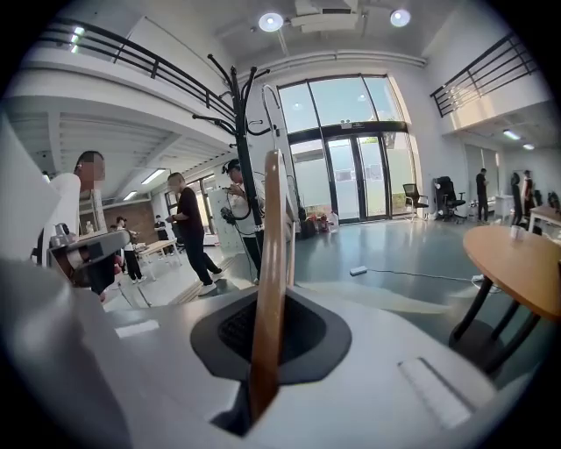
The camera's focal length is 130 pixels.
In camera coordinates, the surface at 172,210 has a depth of 425 centimetres.
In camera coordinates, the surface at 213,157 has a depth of 339 centimetres.
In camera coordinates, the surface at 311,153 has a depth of 313 centimetres.
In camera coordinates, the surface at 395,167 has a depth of 271 centimetres.
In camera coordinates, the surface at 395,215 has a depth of 298 centimetres.
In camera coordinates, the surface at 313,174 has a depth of 324 centimetres.
